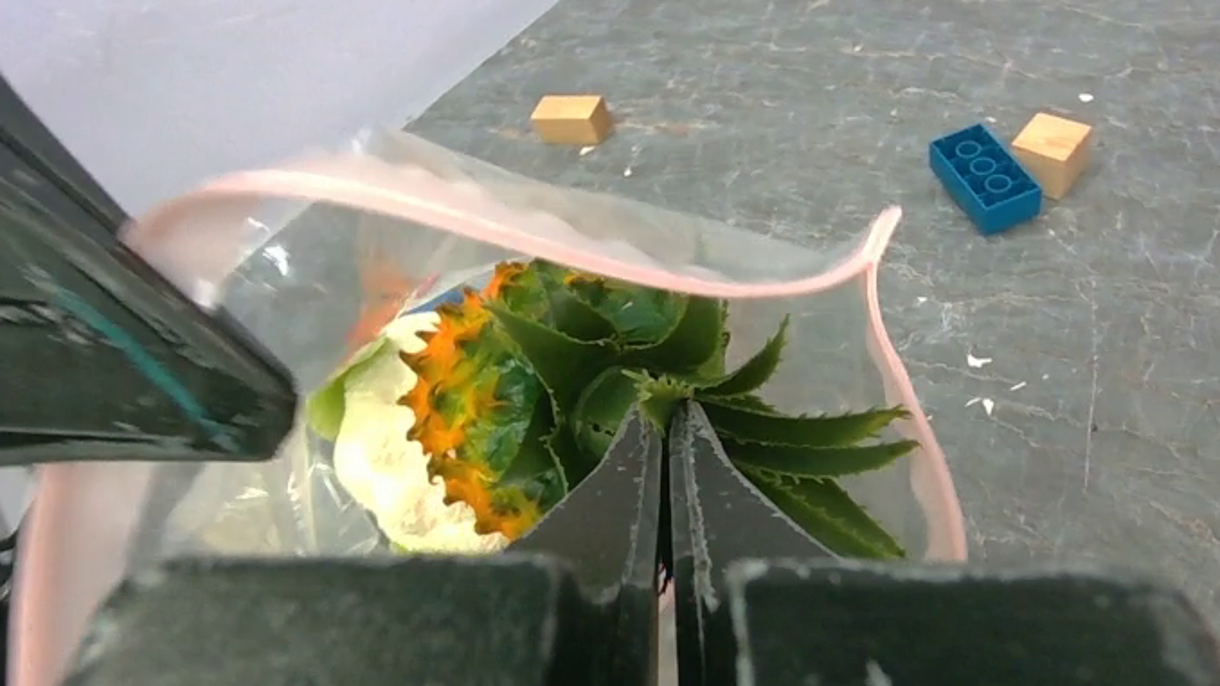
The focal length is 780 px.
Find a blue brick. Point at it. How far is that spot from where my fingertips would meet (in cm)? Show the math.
Where the fingertips would meet: at (668, 418), depth ≈ 15.0 cm
Blue brick: at (990, 184), depth ≈ 41.3 cm
Forward = object depth - fingertip depth = 41.3 - 15.0 = 26.3 cm
Right of the fingertips ≈ 16.9 cm
Down from the fingertips ≈ -9.4 cm
Straight-line distance = √(forward² + right² + down²) = √(26.3² + 16.9² + (-9.4)²) = 32.6 cm
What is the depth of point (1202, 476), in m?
0.312
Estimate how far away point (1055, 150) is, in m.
0.400
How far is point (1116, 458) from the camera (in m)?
0.326
